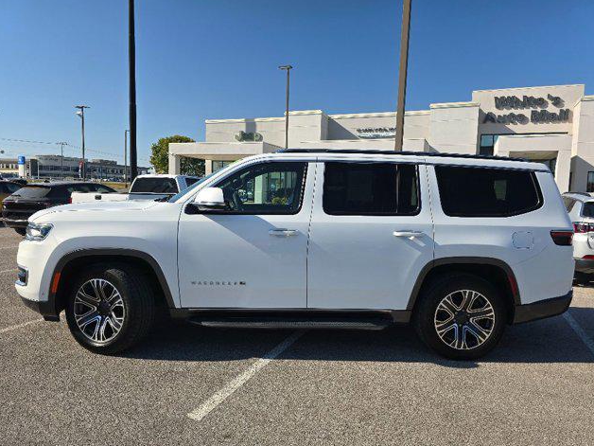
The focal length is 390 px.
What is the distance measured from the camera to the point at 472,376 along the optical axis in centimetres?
335

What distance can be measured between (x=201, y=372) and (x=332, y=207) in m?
1.81

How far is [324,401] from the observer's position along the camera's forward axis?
2907 mm

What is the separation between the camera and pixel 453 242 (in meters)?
3.48

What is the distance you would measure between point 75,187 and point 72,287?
8744 millimetres

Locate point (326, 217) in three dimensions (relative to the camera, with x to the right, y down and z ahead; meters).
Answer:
(0.27, -0.05, 3.47)

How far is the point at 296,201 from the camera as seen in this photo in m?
3.53

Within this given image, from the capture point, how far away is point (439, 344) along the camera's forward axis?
362 cm

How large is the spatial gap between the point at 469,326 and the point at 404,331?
0.90 meters

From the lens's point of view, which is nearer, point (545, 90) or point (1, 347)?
point (1, 347)

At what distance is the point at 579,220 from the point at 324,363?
4.99 metres

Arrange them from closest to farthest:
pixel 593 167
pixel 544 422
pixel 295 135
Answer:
1. pixel 544 422
2. pixel 593 167
3. pixel 295 135

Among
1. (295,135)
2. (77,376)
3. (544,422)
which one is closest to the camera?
(544,422)

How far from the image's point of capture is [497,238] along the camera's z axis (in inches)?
138

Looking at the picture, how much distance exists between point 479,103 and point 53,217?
35.3 meters

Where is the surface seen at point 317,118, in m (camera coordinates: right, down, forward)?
(1.90, -9.72, 36.20)

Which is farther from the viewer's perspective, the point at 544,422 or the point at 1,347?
the point at 1,347

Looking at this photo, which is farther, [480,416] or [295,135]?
[295,135]

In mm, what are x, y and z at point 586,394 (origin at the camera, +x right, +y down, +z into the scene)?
(2324, 1371, 3107)

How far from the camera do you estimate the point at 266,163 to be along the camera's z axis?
3644mm

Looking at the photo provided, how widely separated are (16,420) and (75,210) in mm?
1723

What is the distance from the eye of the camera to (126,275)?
3511 mm

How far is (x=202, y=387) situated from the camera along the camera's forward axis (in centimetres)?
306
